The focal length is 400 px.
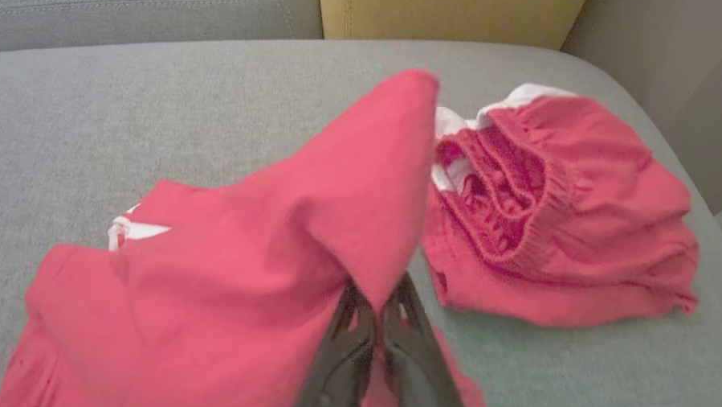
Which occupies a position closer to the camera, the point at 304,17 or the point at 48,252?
the point at 48,252

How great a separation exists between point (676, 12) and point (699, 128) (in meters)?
0.117

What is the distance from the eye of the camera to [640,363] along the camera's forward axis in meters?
0.207

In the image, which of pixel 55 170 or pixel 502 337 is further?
pixel 55 170

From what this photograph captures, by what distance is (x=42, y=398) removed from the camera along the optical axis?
172 mm

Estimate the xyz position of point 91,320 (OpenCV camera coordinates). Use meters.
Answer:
(-0.122, 0.053, 0.177)

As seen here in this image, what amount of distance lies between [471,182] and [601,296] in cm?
9.9

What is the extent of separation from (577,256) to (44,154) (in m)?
0.331

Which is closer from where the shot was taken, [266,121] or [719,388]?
[719,388]

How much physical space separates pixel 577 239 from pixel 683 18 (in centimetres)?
29.2

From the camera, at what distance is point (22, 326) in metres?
0.196

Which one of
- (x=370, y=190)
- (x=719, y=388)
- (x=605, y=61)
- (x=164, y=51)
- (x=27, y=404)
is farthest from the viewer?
(x=605, y=61)

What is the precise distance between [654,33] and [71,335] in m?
0.516

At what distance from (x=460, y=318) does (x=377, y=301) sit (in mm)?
143

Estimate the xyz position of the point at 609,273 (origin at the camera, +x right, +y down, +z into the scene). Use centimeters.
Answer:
(13.4, 3.8, 20.5)

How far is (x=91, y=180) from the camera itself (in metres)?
0.250

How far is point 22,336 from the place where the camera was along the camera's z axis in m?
0.191

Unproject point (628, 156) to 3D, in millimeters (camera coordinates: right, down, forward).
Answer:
(167, -29, 244)

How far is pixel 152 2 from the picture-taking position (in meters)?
0.477

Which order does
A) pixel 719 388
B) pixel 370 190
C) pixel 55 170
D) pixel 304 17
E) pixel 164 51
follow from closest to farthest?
pixel 370 190
pixel 719 388
pixel 55 170
pixel 164 51
pixel 304 17

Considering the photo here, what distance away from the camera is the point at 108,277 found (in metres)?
0.193

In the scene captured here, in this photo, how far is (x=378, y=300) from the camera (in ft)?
0.286

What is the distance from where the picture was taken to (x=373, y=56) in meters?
0.364
